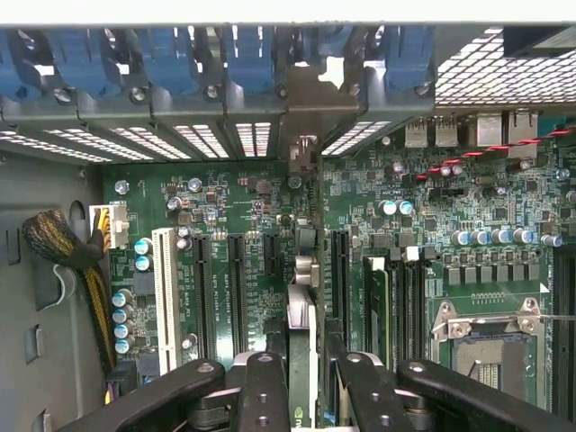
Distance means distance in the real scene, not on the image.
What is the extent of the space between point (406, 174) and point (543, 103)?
7.6 cm

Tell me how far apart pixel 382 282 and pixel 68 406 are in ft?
0.566

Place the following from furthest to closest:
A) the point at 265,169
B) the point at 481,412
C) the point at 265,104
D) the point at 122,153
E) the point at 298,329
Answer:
the point at 265,169 > the point at 122,153 > the point at 298,329 > the point at 265,104 > the point at 481,412

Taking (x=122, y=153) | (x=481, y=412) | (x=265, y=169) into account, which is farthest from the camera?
(x=265, y=169)

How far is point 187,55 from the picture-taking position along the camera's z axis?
86 millimetres

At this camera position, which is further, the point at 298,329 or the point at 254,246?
the point at 254,246

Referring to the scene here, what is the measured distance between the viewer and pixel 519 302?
0.224m

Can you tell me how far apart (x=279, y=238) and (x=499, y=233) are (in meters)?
0.137

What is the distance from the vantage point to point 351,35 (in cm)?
9.3

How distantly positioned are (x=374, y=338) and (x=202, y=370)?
14.2 centimetres

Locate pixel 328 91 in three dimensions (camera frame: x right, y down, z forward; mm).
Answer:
(12, -37, 102)

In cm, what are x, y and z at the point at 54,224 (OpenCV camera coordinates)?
(-9.2, 0.2, 13.9)

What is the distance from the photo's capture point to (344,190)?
0.213 meters

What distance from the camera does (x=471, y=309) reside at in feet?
0.727

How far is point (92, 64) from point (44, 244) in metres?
0.084

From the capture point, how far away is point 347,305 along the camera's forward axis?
0.214 m

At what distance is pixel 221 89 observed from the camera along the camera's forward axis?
99 millimetres

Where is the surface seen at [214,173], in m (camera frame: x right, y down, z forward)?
(-0.042, -0.028, 0.208)

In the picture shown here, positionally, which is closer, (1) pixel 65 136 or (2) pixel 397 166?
(1) pixel 65 136

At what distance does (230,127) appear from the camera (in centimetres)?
11.9

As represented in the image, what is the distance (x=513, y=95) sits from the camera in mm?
163

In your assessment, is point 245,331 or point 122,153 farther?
point 245,331

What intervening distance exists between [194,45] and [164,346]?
163mm
